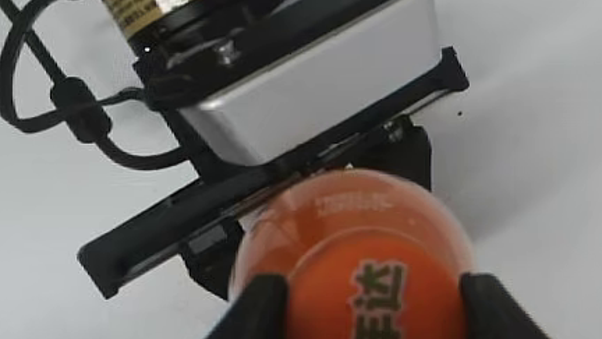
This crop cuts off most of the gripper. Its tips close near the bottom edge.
up-down alignment to the orange cap at x=376, y=324, tool frame (cm; use signs: + is up)	1.1
